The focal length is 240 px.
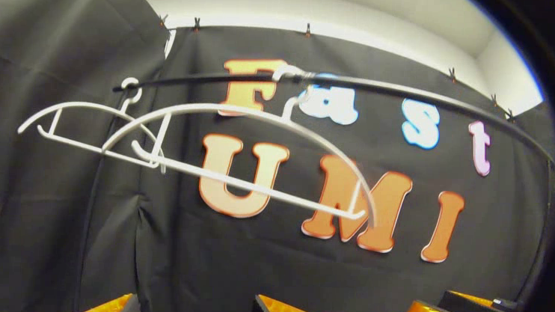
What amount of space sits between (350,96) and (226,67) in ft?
1.738

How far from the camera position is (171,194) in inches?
32.36

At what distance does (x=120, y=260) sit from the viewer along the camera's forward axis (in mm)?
642

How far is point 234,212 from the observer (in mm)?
778

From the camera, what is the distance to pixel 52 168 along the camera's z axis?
0.393 meters

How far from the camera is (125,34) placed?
25.39 inches

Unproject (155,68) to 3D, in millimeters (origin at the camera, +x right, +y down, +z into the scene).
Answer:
(-500, -464, 899)

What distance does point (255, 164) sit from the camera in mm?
810

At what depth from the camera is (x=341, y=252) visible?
0.735m

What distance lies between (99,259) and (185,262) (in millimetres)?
323

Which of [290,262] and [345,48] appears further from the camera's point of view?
[345,48]

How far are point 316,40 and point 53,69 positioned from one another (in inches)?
41.27

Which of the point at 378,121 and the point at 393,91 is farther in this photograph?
the point at 378,121

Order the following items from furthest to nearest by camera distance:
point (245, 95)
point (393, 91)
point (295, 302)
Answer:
point (245, 95) → point (295, 302) → point (393, 91)

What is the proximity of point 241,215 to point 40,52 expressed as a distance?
82.4 cm

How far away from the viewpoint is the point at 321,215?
2.544 ft

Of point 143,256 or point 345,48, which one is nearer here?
point 143,256

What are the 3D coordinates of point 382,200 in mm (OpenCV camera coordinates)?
(375, 152, 764)

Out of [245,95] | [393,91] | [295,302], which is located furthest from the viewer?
[245,95]

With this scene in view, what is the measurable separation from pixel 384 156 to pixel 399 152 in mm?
77

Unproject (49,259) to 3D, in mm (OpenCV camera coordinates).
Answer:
(-573, 299, 349)

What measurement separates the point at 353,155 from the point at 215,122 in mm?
514

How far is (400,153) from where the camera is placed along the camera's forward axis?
2.670 feet
